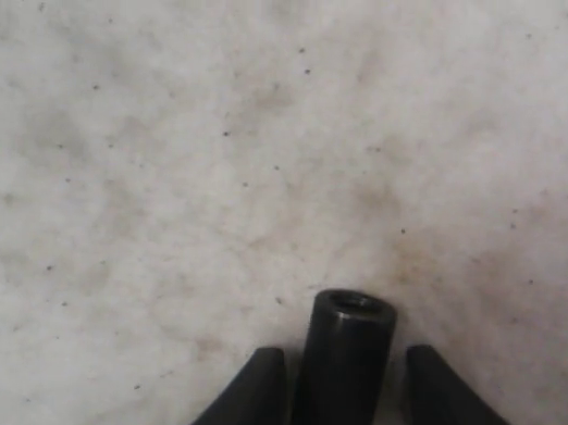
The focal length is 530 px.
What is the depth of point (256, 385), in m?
0.096
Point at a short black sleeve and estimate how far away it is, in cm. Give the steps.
Location: (341, 374)
Endpoints: (298, 371), (380, 390)
Span in pixels = √((380 − 298)² + (390 − 371)²) = 84 px
Actual span ≈ 1.7 cm
Distance = focal length × actual span ÷ span in pixels = 530 × 1.7 ÷ 84 = 10.7 cm
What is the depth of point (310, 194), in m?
0.116
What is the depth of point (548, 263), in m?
0.116
